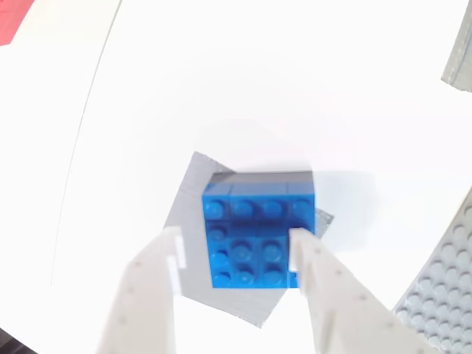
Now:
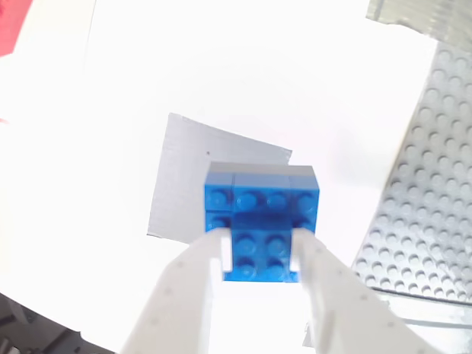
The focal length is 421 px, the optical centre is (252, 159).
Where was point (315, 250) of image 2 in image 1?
on the gripper
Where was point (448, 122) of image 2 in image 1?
out of view
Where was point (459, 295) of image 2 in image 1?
out of view
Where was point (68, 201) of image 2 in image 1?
[54, 226]
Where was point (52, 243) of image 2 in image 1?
[30, 266]
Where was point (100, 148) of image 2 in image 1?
[101, 176]
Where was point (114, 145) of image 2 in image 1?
[119, 175]
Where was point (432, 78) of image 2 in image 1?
out of view
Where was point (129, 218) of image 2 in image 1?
[124, 260]
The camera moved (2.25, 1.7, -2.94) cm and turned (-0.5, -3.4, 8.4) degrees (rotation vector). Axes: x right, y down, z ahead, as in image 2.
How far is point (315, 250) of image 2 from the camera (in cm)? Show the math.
In image 1: it moves with the camera, so can't triangulate
Estimated depth ~ 10.2 cm
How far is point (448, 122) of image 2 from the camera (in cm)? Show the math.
In image 1: out of view, so can't triangulate
Estimated depth ~ 15.1 cm
